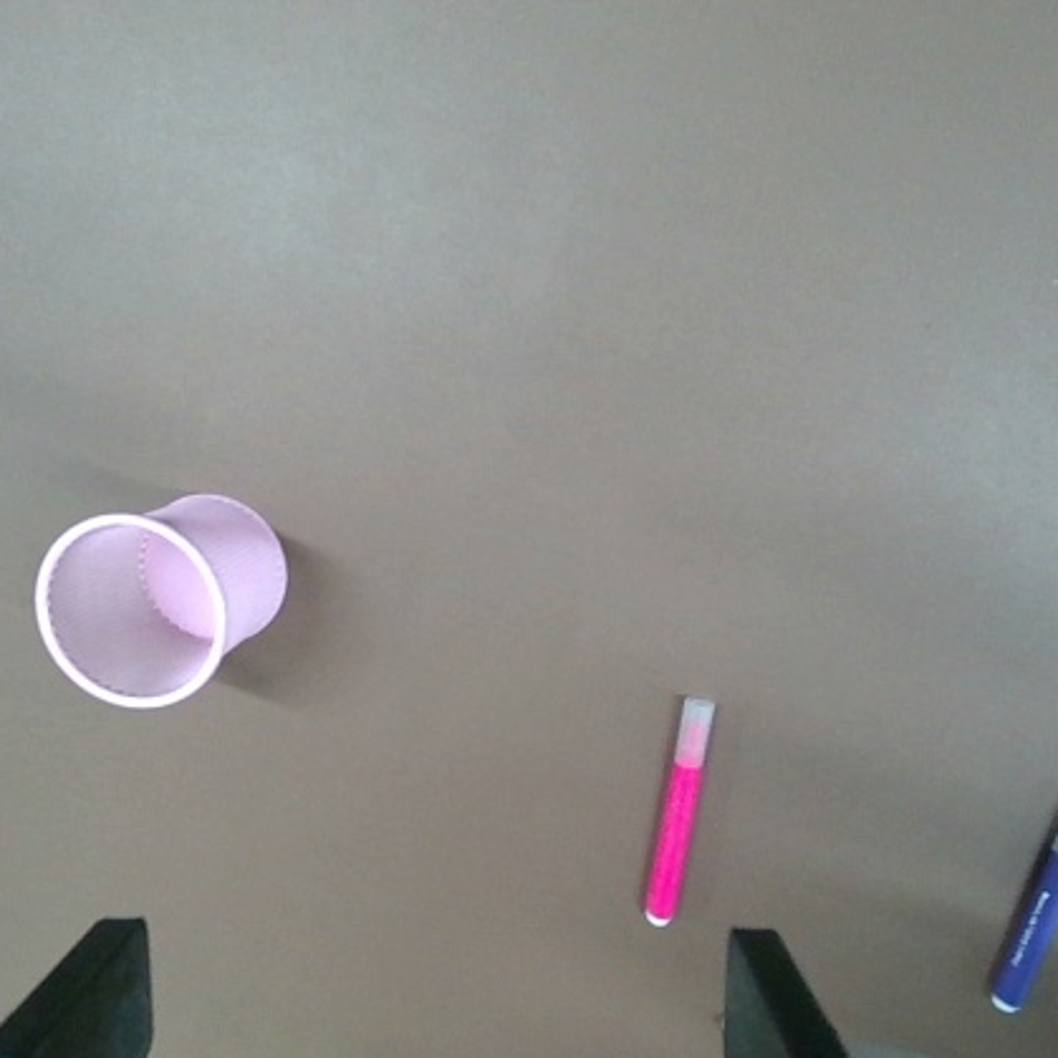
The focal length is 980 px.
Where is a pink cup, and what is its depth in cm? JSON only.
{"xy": [147, 594], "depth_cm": 52.9}
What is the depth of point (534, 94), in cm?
45.4
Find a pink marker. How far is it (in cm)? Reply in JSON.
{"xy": [680, 806], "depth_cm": 52.6}
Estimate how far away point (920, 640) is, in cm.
49.8
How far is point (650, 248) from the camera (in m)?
0.466
